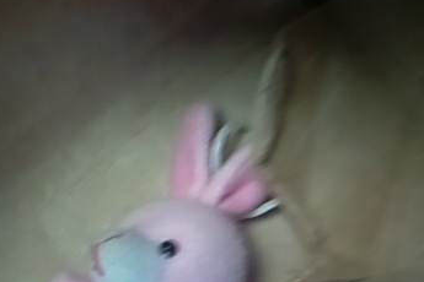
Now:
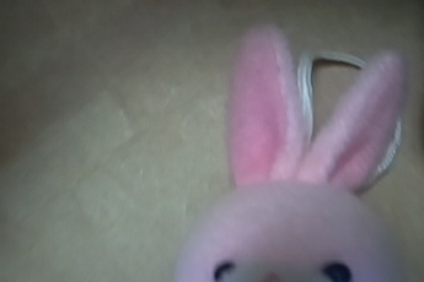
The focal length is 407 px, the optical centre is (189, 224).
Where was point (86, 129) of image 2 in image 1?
[45, 176]
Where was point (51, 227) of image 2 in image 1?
[22, 239]
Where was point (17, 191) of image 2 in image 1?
[2, 215]
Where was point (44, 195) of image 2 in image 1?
[19, 218]
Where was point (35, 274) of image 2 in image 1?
[12, 268]
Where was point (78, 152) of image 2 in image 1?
[40, 191]
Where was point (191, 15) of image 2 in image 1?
[112, 102]
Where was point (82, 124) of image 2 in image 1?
[43, 173]
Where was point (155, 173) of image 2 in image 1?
[88, 205]
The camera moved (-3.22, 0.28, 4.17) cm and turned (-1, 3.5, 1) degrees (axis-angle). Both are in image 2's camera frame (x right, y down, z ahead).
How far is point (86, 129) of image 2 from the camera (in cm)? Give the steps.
Same point in image 1: (45, 176)
Lens distortion: small
With the camera's turn undone = (45, 176) rotated by (1, -3.5, -1) degrees = (15, 170)
Disparity in x = 15 - 86 = -71 px
Pixels from centre = 15 - 189 = -174 px
Depth = (focal length * move right - pixels from centre * move ahead) / disparity = (407 * (-3.22) - (-174) * 4.17) / (-71) = (-1310.54 - (-725.58)) / (-71) = -584.96 / (-71) = 8.2 cm
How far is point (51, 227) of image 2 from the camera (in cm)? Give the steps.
Same point in image 1: (22, 239)
Lens distortion: small
With the camera's turn undone = (22, 239) rotated by (1, -3.5, -1) degrees = (-7, 235)
Disparity in x = -7 - 51 = -58 px
Pixels from centre = -7 - 189 = -196 px
Depth = (focal length * move right - pixels from centre * move ahead) / disparity = (407 * (-3.22) - (-196) * 4.17) / (-58) = (-1310.54 - (-817.32)) / (-58) = -493.22 / (-58) = 8.5 cm
